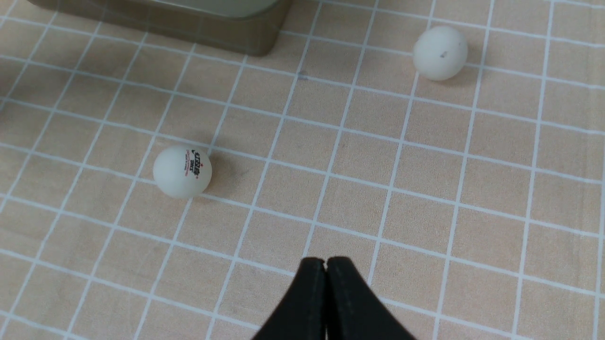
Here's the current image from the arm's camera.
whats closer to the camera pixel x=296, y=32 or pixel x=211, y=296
pixel x=211, y=296
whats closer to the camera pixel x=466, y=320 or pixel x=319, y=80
pixel x=466, y=320
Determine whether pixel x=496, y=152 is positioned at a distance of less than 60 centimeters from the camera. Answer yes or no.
yes
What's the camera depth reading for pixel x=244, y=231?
31.1 centimeters
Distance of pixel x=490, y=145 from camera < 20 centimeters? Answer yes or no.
no
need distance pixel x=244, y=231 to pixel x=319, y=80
13.7 centimeters
